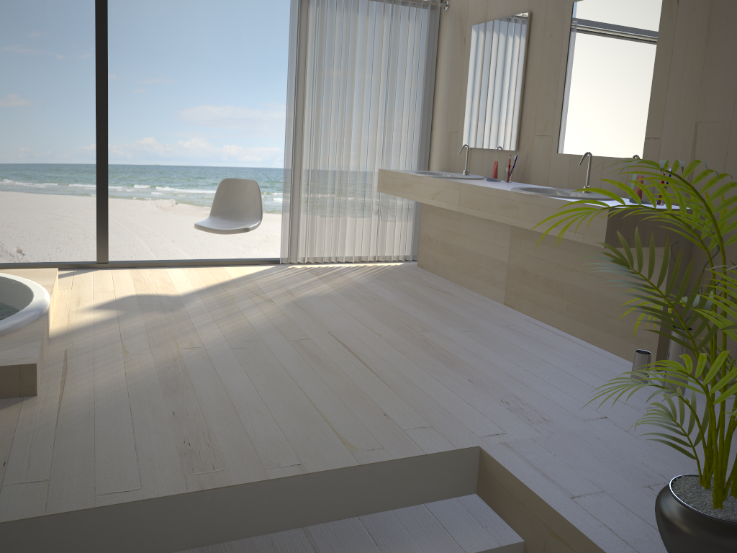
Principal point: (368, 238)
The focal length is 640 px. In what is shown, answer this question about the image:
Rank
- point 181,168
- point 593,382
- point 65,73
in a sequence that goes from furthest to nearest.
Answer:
point 181,168, point 65,73, point 593,382

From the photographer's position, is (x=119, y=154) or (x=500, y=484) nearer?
(x=500, y=484)

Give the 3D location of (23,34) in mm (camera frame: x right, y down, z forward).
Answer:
(-6861, -4041, 12666)

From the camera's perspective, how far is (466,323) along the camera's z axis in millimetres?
3611

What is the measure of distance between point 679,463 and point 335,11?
3.68 m

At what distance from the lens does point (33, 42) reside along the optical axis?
12786mm

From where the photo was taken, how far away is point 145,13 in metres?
13.6

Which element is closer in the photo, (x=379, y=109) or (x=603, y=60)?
(x=603, y=60)

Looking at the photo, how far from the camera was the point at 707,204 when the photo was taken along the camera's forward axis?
1419mm

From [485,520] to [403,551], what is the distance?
1.07 feet

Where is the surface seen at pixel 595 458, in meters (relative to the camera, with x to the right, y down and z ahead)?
(0.76, 0.73, 2.12)

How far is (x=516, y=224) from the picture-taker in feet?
10.9

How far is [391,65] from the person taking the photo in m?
4.92

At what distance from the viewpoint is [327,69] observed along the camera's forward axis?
4707mm

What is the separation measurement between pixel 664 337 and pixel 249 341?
1963 mm

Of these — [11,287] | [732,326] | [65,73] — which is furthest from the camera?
[65,73]

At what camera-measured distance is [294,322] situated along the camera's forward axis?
3.42 meters

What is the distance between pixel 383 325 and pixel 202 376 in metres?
1.17

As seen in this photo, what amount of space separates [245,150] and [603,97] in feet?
39.2

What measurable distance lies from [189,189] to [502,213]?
12.1m

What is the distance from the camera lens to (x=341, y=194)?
194 inches

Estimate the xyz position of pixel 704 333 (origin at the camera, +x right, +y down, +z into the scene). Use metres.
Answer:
(1.53, 0.43, 2.90)

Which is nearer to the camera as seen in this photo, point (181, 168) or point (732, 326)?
point (732, 326)
